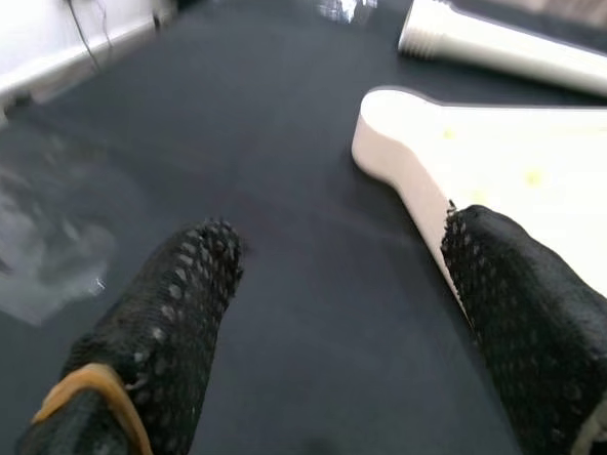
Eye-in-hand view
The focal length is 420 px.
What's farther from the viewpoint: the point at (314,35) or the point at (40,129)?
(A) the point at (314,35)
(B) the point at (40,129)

A

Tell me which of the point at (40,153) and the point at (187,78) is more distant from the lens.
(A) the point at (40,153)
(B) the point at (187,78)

B

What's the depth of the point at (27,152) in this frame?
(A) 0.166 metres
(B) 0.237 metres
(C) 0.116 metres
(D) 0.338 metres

B

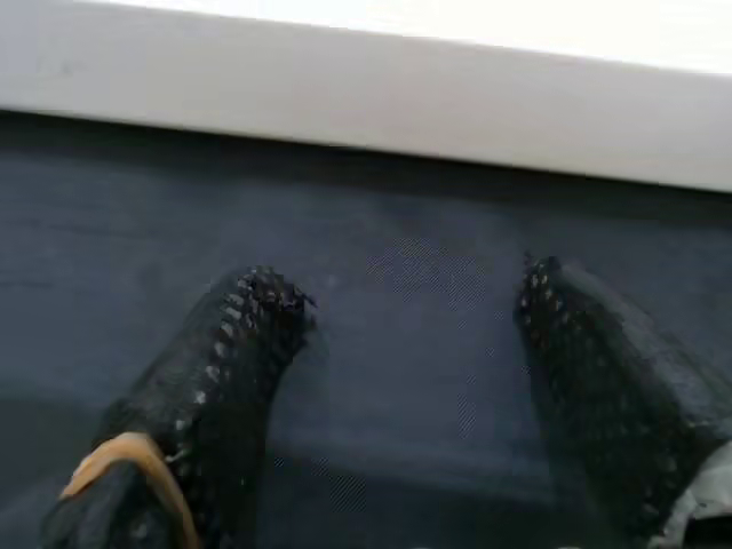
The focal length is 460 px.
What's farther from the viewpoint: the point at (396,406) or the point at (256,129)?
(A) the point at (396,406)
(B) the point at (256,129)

B

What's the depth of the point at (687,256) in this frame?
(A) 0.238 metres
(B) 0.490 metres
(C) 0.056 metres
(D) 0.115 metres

D

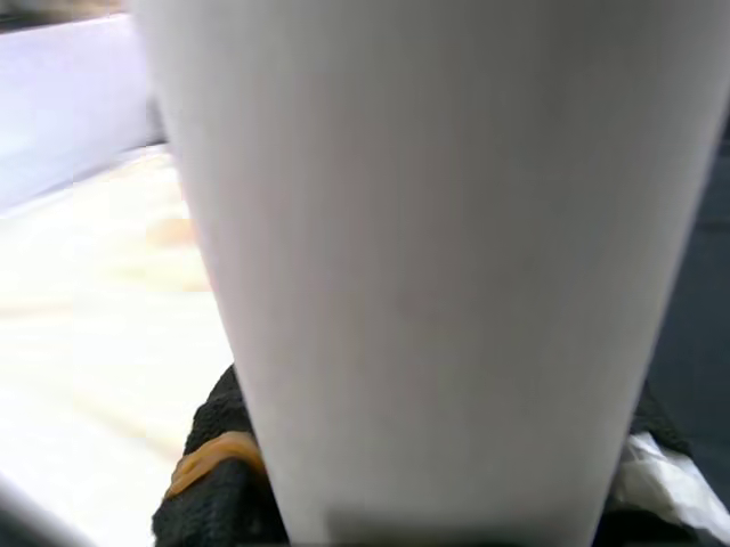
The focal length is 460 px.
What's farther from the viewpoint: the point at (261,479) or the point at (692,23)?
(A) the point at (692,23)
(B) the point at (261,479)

B

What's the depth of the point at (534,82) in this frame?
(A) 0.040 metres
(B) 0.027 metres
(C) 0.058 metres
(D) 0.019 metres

A

